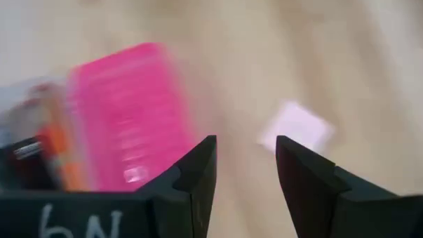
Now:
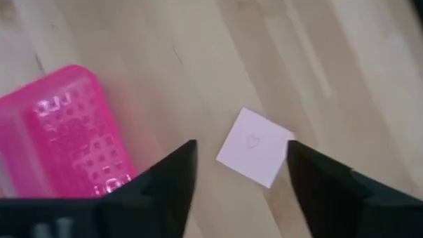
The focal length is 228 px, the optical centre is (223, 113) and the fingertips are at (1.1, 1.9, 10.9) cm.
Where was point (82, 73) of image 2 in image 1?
[155, 51]
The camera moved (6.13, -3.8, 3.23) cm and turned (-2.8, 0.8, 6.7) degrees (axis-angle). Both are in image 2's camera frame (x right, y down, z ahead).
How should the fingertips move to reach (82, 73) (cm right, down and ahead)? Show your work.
Same point in image 1: (155, 51)
Lens distortion: small
With the camera's turn undone = (155, 51) rotated by (2.8, -0.8, -6.7) degrees = (143, 47)
Disparity in x = 143 − 82 = 61 px
Pixels from centre = 143 − 223 = -80 px
Depth = (focal length × move right − pixels from centre × move ahead) ÷ disparity = (228 × 6.13 − (-80) × 3.23) ÷ 61 = (1397.64 − (-258.4)) ÷ 61 = 1656.04 ÷ 61 = 27.1 cm
Right of the camera ≈ -17.0 cm
Down from the camera ≈ -4.8 cm
From the fingertips = (right, down, depth) − fingertips = (-17.0, -4.8, 27.1) − (1.1, 1.9, 10.9) = (-18.1, -6.7, 16.2) cm
Would the fingertips close on that exact spot? no
